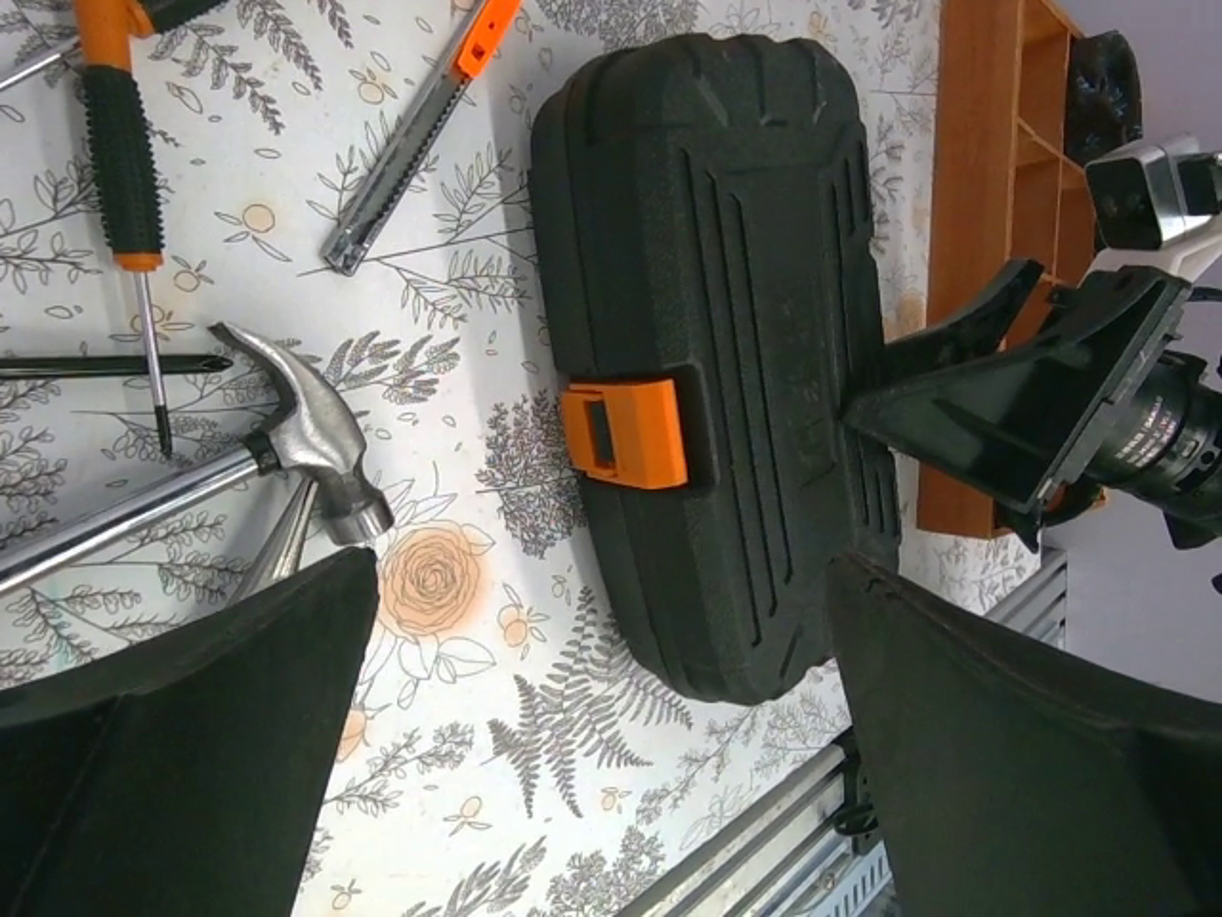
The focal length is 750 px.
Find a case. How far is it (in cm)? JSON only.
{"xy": [701, 167], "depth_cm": 23.8}
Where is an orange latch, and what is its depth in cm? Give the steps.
Pixel: (621, 425)
Opposite edges: (620, 382), (625, 485)
Size in the image = √((625 − 620)² + (485 − 382)²) = 103 px
Actual size ≈ 3.7 cm
Distance from the camera = focal length × actual size ÷ size in the image = 750 × 3.7 ÷ 103 = 26.9 cm
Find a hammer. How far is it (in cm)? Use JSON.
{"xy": [312, 438], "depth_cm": 21.0}
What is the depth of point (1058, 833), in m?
0.072
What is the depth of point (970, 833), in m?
0.089
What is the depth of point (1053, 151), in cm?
49.2
